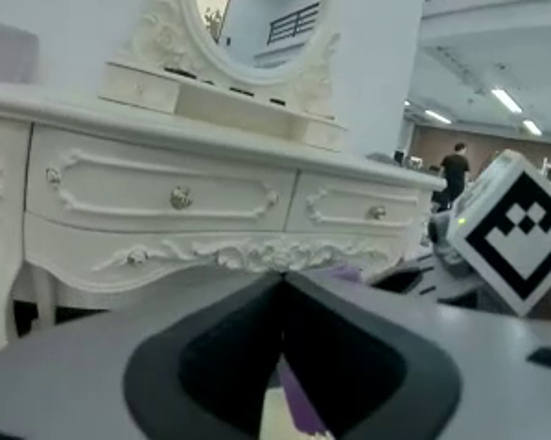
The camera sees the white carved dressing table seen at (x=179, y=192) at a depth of 352 millimeters.
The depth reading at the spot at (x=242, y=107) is 668 millimeters.
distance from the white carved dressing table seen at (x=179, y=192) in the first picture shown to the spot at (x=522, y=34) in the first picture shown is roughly 3418 millimeters
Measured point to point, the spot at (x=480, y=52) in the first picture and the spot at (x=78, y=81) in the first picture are 4288 millimeters apart.
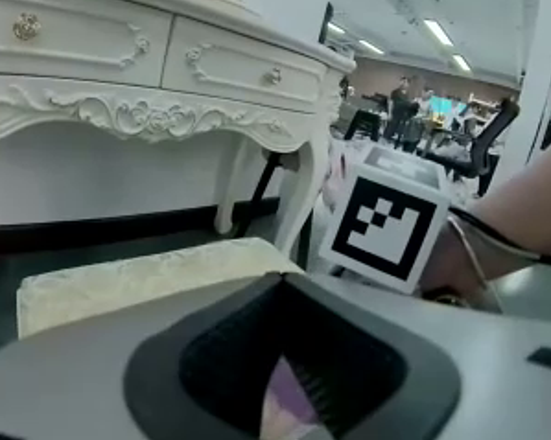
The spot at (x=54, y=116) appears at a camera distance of 292 millimeters.
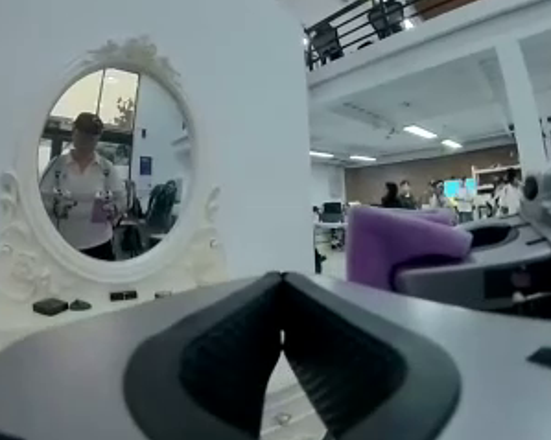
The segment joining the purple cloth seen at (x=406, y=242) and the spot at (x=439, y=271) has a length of 27 millimeters.
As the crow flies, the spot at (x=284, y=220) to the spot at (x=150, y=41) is 809 millimeters.
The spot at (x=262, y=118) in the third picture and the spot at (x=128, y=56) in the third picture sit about 546 millimeters from each other.
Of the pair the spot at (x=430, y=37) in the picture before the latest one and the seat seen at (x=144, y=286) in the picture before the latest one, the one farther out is the spot at (x=430, y=37) in the picture before the latest one.
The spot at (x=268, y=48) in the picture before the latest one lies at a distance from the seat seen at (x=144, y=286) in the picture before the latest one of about 429 millimeters.
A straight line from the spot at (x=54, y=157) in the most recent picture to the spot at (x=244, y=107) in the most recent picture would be 648 millimeters long.
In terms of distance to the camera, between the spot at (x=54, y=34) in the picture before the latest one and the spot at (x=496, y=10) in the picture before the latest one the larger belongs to the spot at (x=496, y=10) in the picture before the latest one.
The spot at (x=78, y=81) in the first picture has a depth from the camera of 538 millimeters.
